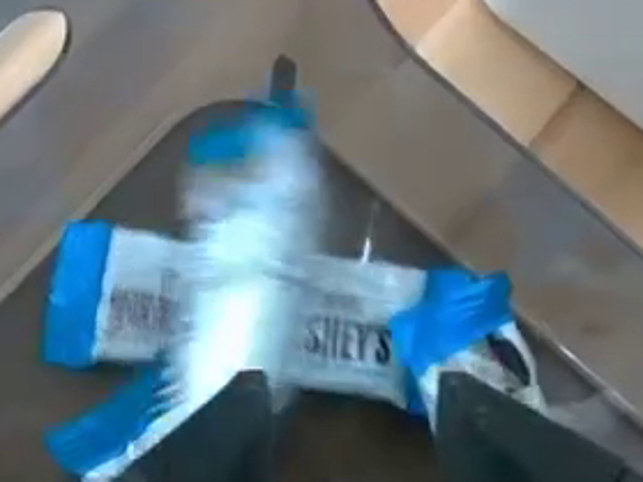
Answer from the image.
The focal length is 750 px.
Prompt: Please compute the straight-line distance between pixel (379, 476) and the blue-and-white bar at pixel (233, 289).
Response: Roughly 0.055 meters.

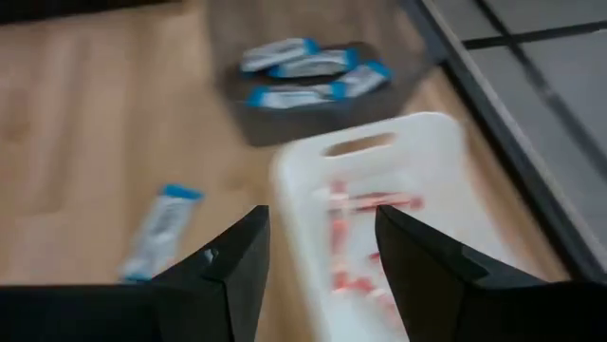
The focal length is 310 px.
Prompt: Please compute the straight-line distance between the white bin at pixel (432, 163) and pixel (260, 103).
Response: Roughly 0.176 meters.

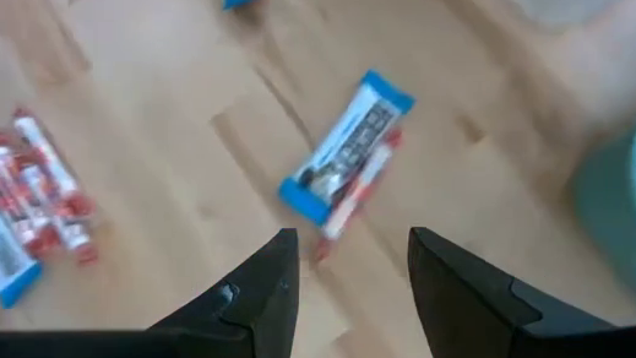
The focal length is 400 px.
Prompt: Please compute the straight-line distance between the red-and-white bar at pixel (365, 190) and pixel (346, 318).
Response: Roughly 0.075 meters.

